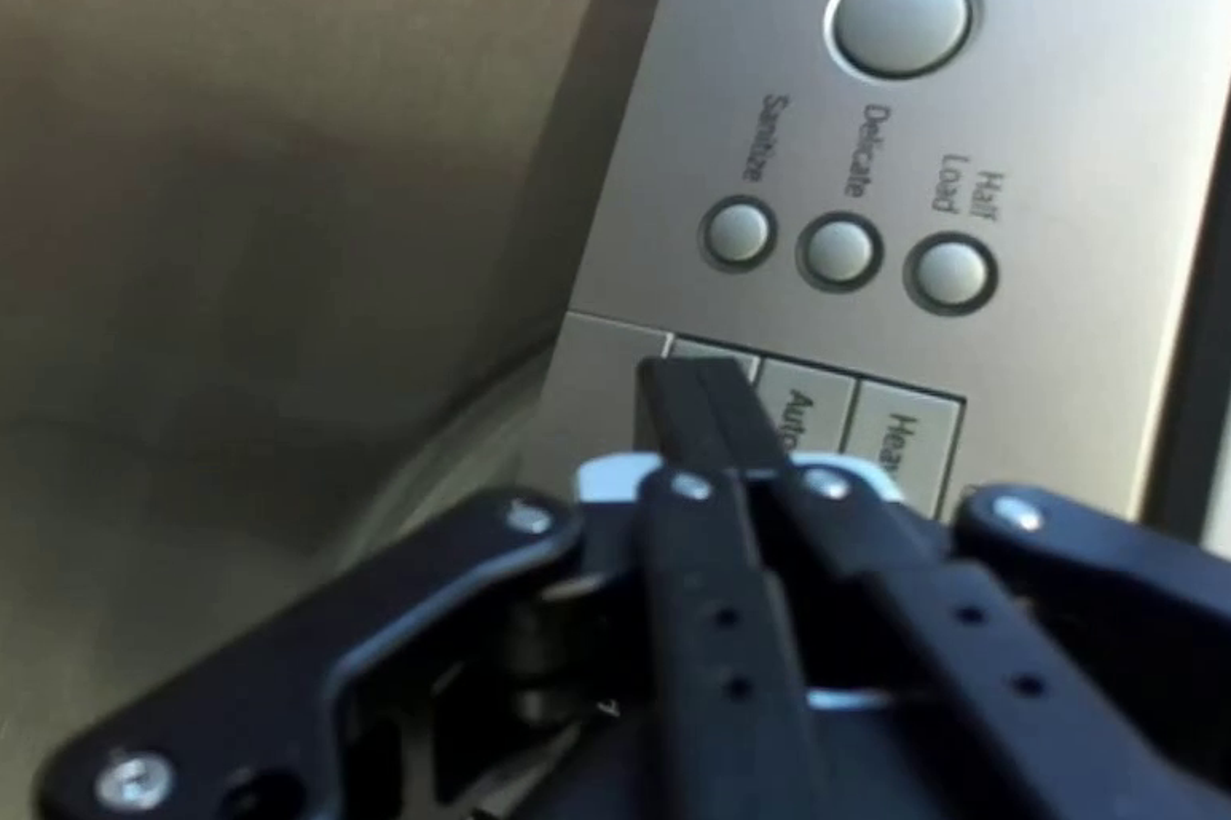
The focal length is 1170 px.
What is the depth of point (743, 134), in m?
0.201
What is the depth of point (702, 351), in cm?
19.2
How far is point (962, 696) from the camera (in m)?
0.088
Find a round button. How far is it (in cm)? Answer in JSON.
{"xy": [949, 264], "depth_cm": 18.0}
